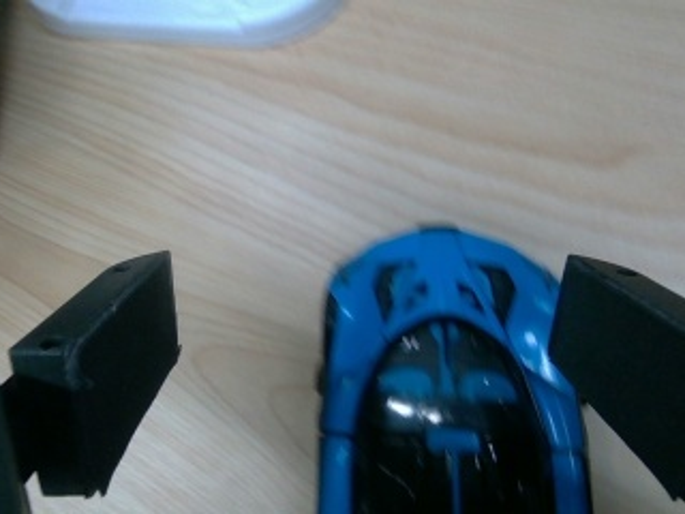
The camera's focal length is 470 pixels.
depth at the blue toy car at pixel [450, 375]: 118 millimeters
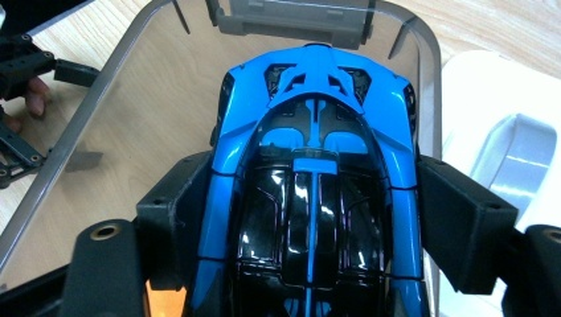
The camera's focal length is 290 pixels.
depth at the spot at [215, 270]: 70 millimeters
